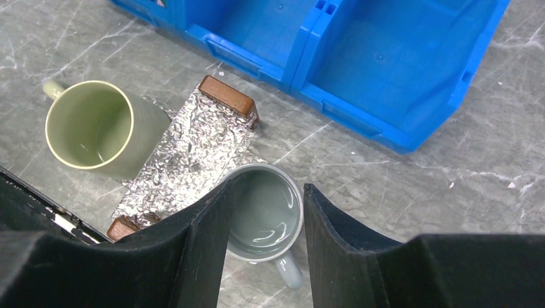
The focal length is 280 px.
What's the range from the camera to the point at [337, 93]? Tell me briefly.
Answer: 0.364 meters from the camera.
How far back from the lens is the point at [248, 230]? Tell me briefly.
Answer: Its depth is about 0.324 meters.
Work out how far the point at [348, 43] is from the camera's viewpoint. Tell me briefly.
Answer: 0.375 meters.
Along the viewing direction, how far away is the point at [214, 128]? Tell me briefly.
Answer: Depth: 0.296 meters.
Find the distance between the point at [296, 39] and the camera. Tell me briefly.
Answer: It's 0.270 meters away.
